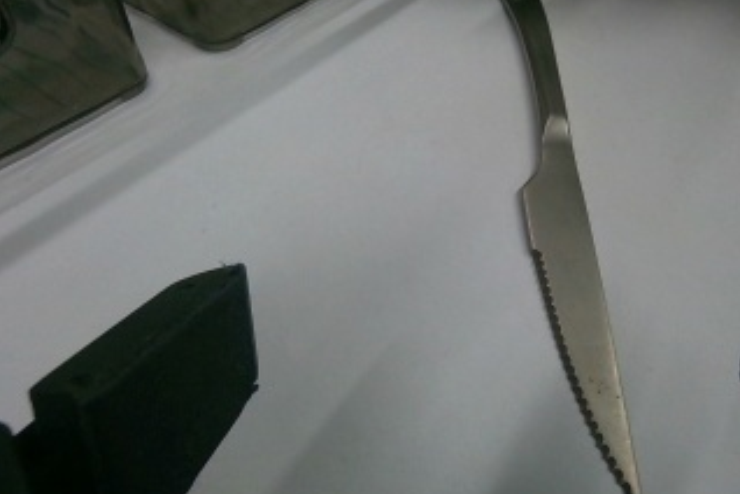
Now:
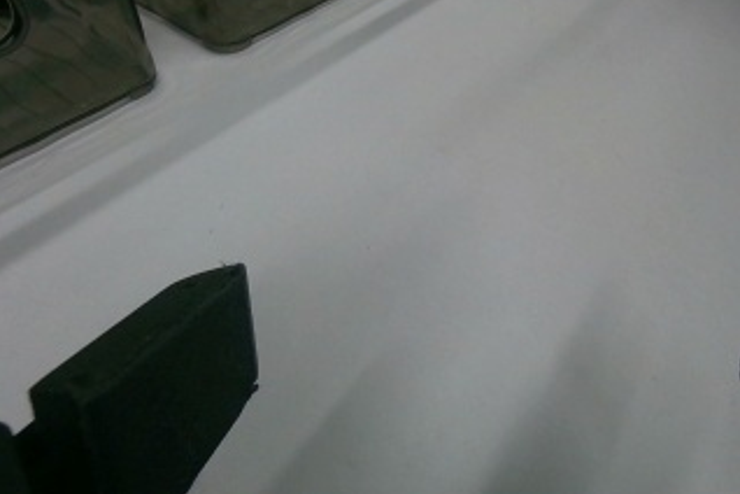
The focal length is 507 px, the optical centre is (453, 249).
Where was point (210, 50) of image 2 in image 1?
[201, 48]
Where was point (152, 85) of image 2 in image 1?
[143, 85]
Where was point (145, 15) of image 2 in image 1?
[135, 15]
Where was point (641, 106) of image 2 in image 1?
[637, 94]
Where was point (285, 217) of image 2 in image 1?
[278, 215]
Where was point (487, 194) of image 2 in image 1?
[482, 188]
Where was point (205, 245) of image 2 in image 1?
[199, 245]
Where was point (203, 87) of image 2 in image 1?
[195, 86]
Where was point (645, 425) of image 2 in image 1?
[642, 417]
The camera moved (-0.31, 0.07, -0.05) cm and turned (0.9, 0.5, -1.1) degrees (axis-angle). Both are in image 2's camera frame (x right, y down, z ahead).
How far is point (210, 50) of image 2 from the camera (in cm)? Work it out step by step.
Match in image 1: (201, 48)
Lens distortion: small
With the camera's turn undone = (201, 48) rotated by (-0.9, -0.5, 1.1) degrees = (201, 51)
Disparity in x = 201 - 210 = -9 px, too small to triangulate
Estimated depth: about 19.4 cm
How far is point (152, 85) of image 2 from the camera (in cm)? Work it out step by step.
Match in image 1: (143, 85)
Lens distortion: small
With the camera's turn undone = (143, 85) rotated by (-0.9, -0.5, 1.1) degrees = (142, 87)
Disparity in x = 142 - 152 = -10 px
Pixels from centre = 142 - 453 = -311 px
Depth = (focal length * move right - pixels from centre * move ahead) / disparity = (507 * (-0.31) - (-311) * (-0.05)) / (-10) = (-157.17 - 15.55) / (-10) = -172.72 / (-10) = 17.3 cm
